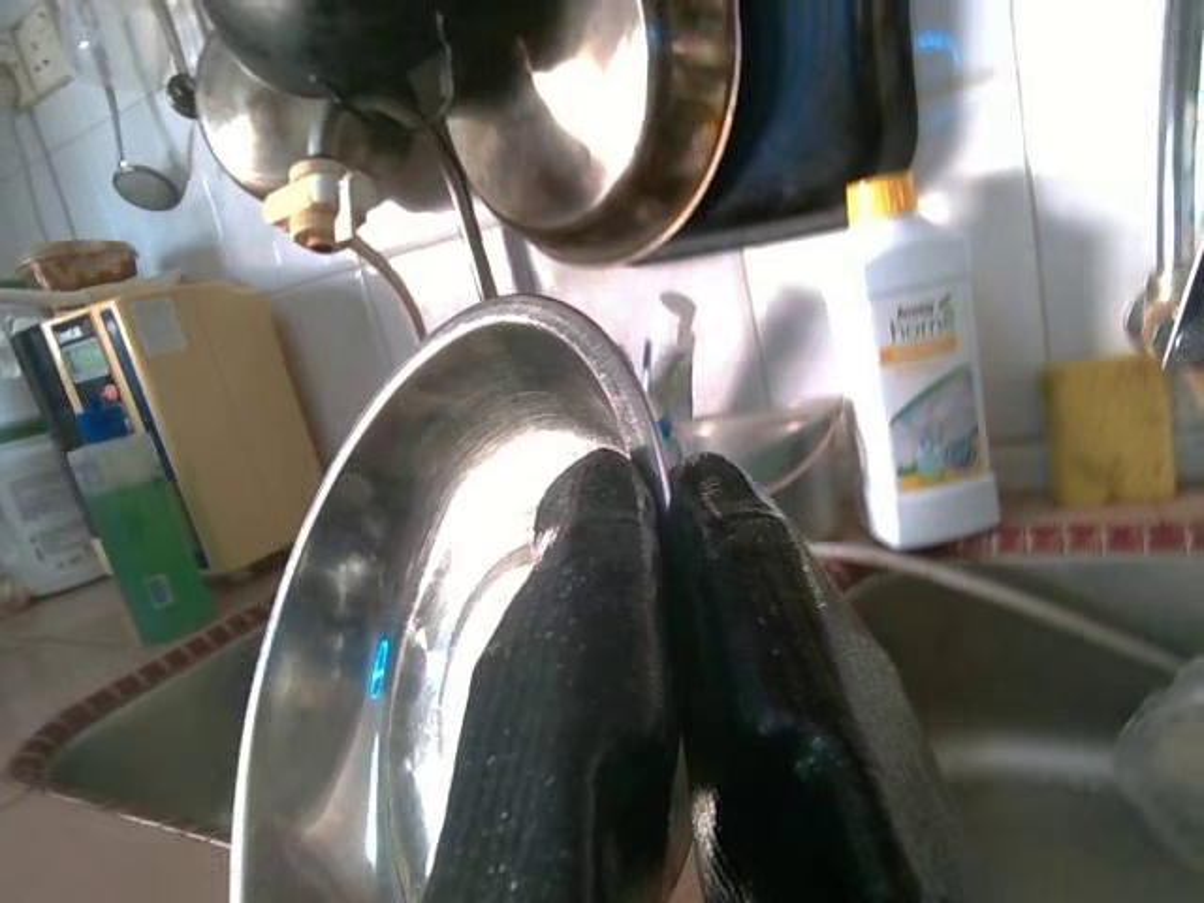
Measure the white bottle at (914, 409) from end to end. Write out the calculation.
True size ≈ 22.2 cm
Endpoints: (885, 177), (931, 545)
Size in pixels = √((931 - 885)² + (545 - 177)²) = 371 px
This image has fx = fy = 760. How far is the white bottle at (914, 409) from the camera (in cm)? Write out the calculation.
Depth = focal length · true size / size in pixels = 760 · 22.2 / 371 = 45.5 cm
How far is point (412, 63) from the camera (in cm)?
51.3
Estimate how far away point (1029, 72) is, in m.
0.453
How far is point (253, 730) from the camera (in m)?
0.186
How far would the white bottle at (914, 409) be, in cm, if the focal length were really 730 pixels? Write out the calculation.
Depth = focal length · true size / size in pixels = 730 · 22.2 / 371 = 43.7 cm
